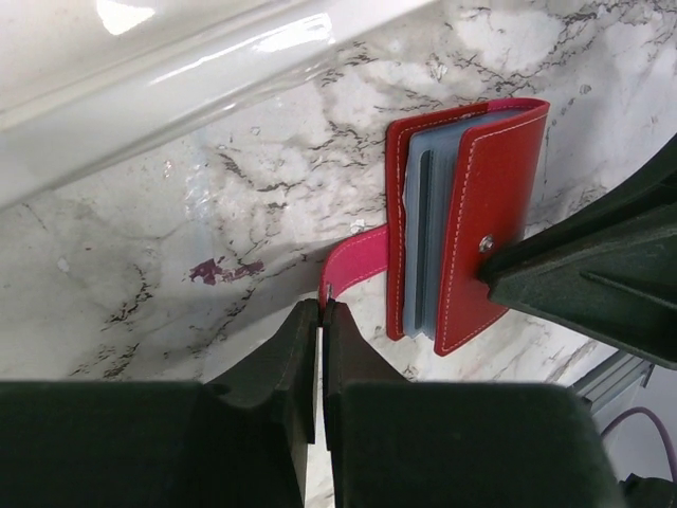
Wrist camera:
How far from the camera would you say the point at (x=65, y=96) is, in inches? 3.5 inches.
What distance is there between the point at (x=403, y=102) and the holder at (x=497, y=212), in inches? 2.3 inches.
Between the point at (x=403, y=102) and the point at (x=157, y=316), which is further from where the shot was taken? The point at (x=403, y=102).
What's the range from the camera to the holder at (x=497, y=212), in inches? 6.7 inches.
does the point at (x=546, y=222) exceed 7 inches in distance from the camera Yes.
